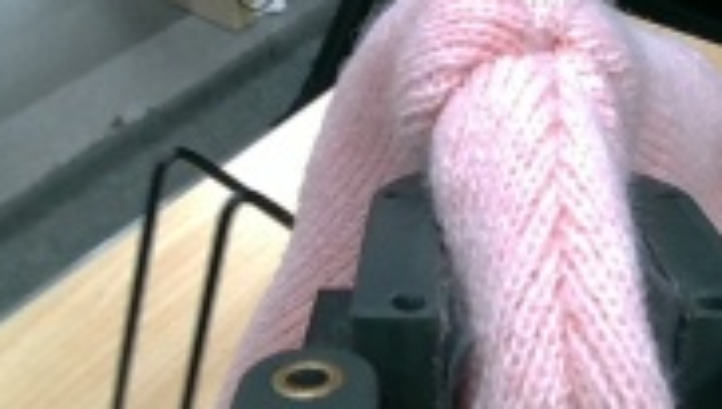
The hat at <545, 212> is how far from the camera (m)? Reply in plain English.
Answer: Along the camera's viewing axis, the hat at <545, 212> is 0.087 metres out.
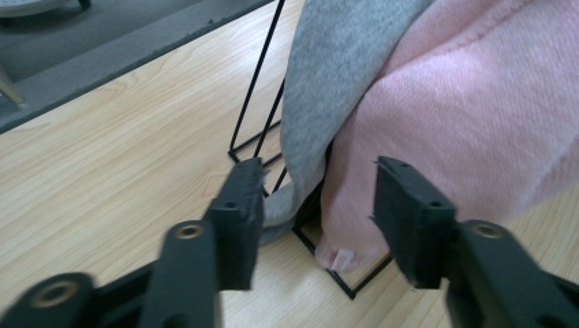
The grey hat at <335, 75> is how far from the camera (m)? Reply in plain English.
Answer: Along the camera's viewing axis, the grey hat at <335, 75> is 0.117 metres out.
